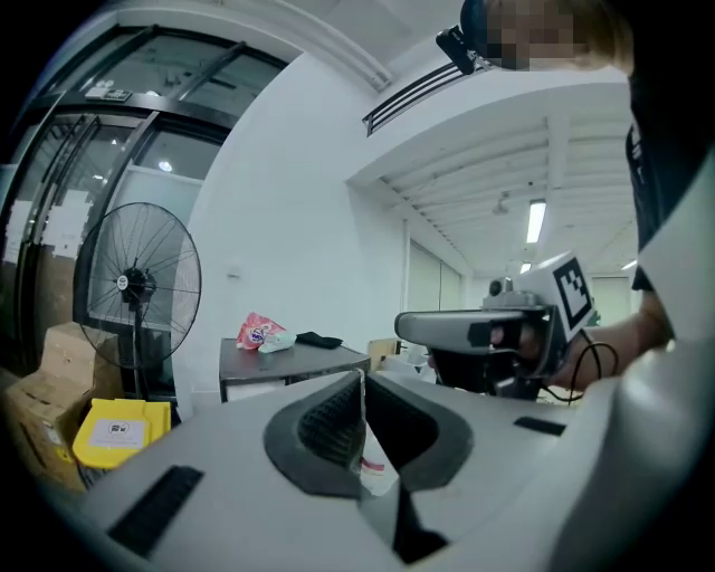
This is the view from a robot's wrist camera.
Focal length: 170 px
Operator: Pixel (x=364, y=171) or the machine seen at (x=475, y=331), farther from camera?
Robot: Pixel (x=364, y=171).
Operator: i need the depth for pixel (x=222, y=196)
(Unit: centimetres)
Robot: About 90.4 centimetres.
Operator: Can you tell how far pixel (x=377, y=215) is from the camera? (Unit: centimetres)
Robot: About 200.4 centimetres.
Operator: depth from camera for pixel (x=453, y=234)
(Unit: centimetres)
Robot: About 301.8 centimetres.
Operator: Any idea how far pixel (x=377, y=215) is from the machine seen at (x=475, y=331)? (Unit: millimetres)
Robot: About 2112 millimetres.
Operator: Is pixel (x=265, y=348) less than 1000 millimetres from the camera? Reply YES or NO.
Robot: YES.
